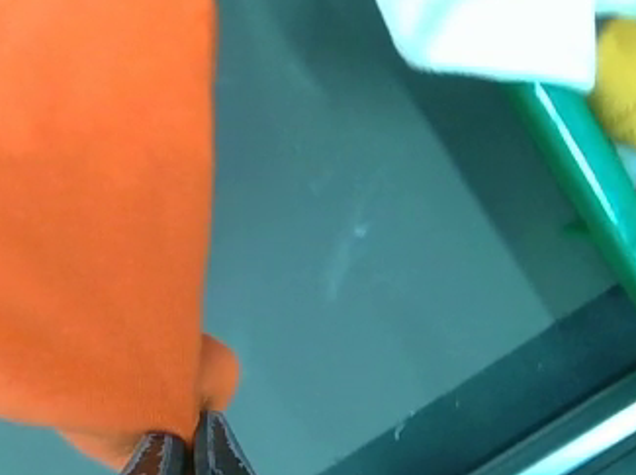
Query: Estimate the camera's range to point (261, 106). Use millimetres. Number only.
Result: 263
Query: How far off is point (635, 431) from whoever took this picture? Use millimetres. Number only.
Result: 281
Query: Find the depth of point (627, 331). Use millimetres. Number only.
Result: 284
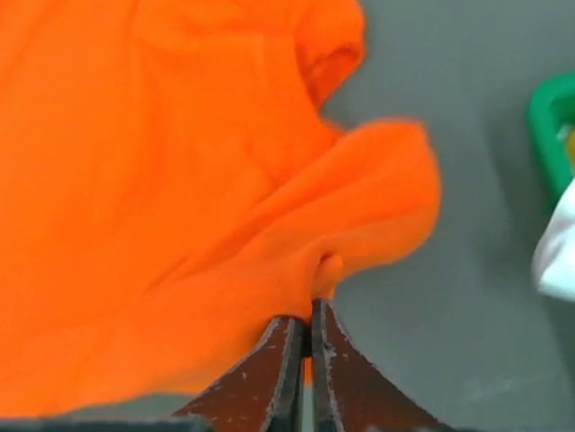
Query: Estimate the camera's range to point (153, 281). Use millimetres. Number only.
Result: 360
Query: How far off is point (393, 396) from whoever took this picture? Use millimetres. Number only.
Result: 83
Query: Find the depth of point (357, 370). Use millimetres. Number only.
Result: 94
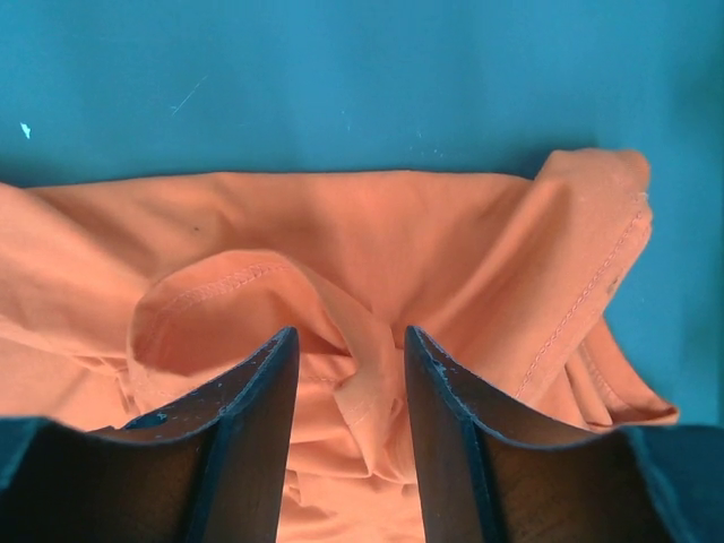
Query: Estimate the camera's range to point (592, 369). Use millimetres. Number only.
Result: 239
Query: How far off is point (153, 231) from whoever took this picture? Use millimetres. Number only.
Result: 195
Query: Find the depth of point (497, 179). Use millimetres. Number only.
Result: 203
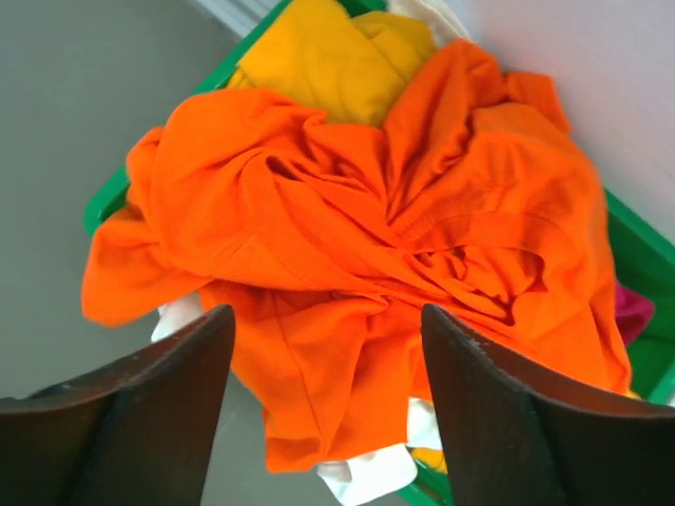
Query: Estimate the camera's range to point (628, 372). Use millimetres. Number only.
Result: 260
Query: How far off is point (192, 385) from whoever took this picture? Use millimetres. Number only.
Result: 99
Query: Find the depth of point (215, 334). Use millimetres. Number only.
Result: 118
